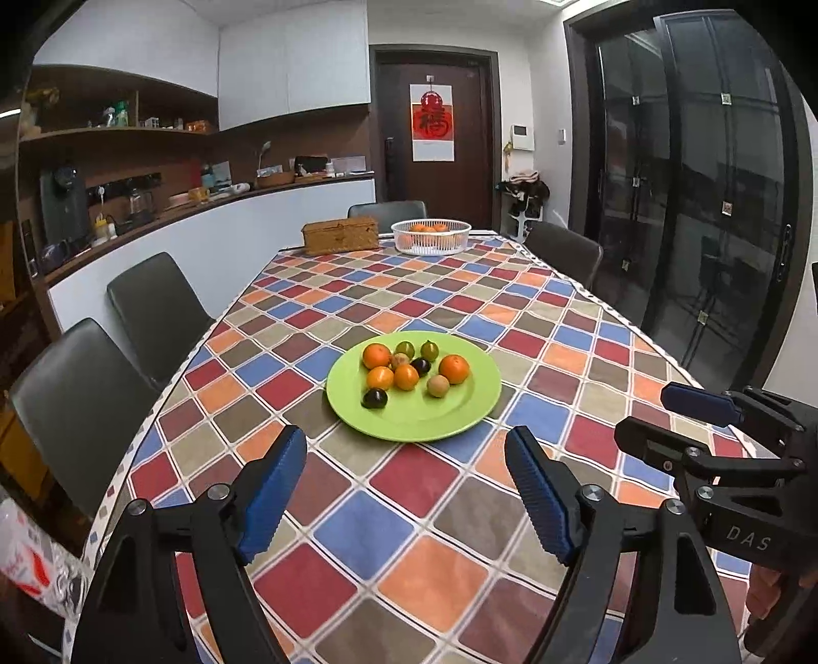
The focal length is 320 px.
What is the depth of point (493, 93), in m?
1.749
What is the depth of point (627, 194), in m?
1.307
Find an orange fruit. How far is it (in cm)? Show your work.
Position in the image: (453, 367)
Opposite edges: (443, 358), (466, 378)
Apparent span = √((466 - 443)² + (378 - 358)²) = 30 px
Actual span ≈ 3.9 cm
Distance = focal length · actual span / apparent span = 320 · 3.9 / 30 = 41.6 cm
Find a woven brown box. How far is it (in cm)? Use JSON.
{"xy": [336, 236], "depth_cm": 98.3}
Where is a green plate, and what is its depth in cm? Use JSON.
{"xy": [413, 416], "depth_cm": 36.0}
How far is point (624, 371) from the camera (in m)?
0.411
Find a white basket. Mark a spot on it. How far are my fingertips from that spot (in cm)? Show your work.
Where the fingertips would meet: at (404, 429), depth ≈ 13.1 cm
White basket: at (453, 240), depth ≈ 92.1 cm
Ahead = object depth - fingertip depth = 92.1 - 13.1 = 79.0 cm
Right of the fingertips ≈ 14.7 cm
Down from the fingertips ≈ -36.2 cm
Distance = √(ahead² + right² + down²) = √(79.0² + 14.7² + (-36.2)²) = 88.1 cm
